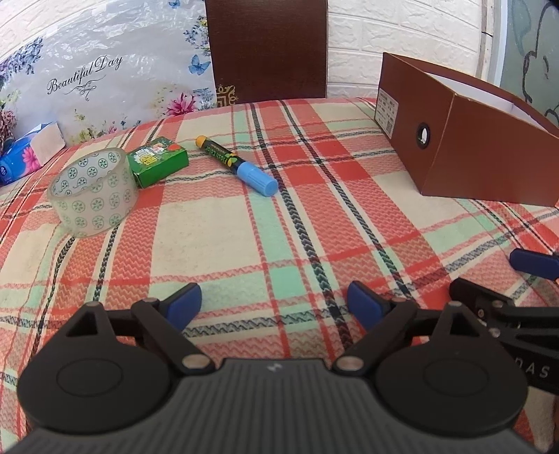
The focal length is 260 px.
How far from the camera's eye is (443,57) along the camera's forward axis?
0.428m

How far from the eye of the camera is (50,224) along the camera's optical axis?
0.200 metres

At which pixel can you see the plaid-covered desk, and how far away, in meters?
(280, 224), 0.195 meters

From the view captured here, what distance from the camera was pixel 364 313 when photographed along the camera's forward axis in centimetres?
11.7

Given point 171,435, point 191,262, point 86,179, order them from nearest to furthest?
point 171,435 → point 191,262 → point 86,179

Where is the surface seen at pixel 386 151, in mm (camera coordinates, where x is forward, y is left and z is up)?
(276, -133, 86)

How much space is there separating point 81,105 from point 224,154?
1.137ft

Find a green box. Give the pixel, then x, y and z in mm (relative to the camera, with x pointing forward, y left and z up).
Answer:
(157, 161), at (241, 116, 65)

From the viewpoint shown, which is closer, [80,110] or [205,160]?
[205,160]

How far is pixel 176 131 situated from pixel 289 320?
0.995ft

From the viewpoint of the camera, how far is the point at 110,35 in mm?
283

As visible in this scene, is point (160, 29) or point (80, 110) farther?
point (80, 110)

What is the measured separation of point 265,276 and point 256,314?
0.027 meters

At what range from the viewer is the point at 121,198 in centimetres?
19.7

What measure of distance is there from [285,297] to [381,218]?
10.5 cm

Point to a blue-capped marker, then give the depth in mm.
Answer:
[238, 165], 237 mm

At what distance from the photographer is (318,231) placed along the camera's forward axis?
0.188 m

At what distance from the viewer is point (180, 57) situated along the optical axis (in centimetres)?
34.8

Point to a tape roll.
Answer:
(93, 191)

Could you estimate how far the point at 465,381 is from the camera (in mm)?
42

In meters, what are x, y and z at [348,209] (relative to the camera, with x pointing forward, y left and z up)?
(0.206, -0.062, 0.013)
